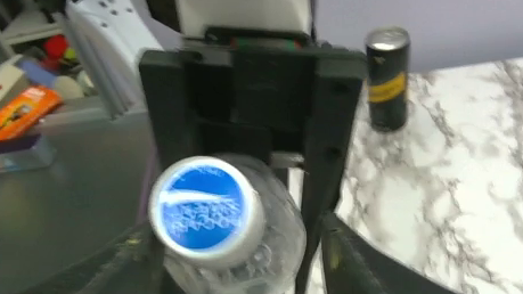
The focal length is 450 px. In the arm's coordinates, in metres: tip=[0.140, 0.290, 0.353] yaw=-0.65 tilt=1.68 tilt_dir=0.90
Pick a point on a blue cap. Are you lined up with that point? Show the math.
Blue cap: at (205, 212)
Where the gripper would land if lowered straight down: (242, 224)
Gap right in the image: about -0.005 m
Gap up in the image: about -0.014 m (measured parallel to the ground, though from here the point appears above the landing spot)
Image right, in the arm's axes = (cos(yaw), sin(yaw)) = (cos(-0.65), sin(-0.65)) = (0.796, -0.605)
Image up, in the arm's axes = (-sin(yaw), cos(yaw)) = (0.605, 0.796)
Move = gap right * image right + gap up * image up = -0.005 * (0.796, -0.605) + (-0.014) * (0.605, 0.796) = (-0.012, -0.008) m
New position = tip + move = (0.140, 0.290) + (-0.012, -0.008) = (0.128, 0.282) m
Length of the move = sqrt((-0.012)^2 + (-0.008)^2) = 0.014 m
Lined up (within 0.02 m)? 0.014 < 0.02, so yes
